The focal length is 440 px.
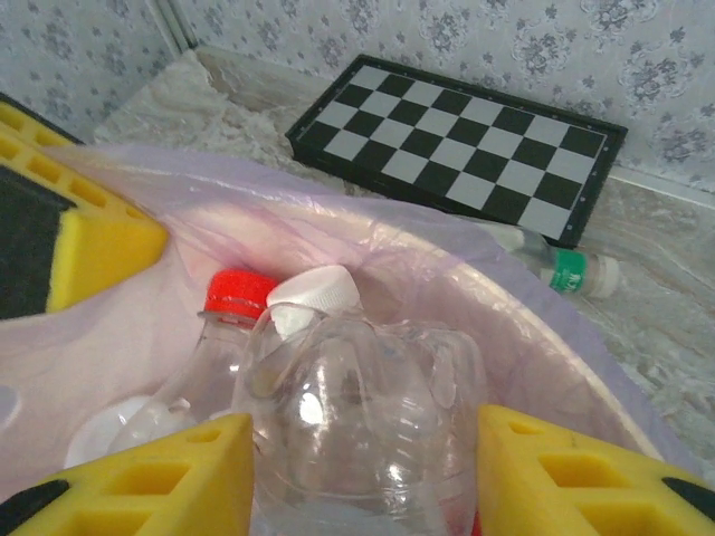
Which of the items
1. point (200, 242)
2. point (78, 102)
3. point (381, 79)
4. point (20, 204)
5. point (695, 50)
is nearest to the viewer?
point (20, 204)

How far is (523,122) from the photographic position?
50.7 cm

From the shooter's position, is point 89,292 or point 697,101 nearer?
point 89,292

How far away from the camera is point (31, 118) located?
137 mm

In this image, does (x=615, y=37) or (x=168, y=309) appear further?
(x=615, y=37)

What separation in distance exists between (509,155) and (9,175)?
0.47 metres

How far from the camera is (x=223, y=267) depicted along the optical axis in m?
0.16

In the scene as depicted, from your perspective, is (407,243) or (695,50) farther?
(695,50)

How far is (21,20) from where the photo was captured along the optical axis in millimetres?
576

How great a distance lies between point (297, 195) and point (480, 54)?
1.574 feet

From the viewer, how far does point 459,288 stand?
122 millimetres

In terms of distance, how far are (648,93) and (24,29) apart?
30.53 inches

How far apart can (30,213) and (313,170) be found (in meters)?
0.46

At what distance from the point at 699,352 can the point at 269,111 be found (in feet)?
1.92

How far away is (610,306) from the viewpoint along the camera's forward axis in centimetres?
42.4

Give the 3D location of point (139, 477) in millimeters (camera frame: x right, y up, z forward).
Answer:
(-35, -34, 69)

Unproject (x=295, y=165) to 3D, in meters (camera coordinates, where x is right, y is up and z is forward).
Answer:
(-0.083, 0.134, 0.568)

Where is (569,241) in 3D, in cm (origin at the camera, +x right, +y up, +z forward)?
(20.3, 2.6, 41.9)

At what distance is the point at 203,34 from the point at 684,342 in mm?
819

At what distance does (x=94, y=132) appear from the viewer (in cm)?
65.4

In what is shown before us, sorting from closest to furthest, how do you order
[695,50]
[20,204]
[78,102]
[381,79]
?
[20,204], [695,50], [381,79], [78,102]

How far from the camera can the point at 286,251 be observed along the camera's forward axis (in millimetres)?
148

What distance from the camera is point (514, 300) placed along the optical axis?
115mm
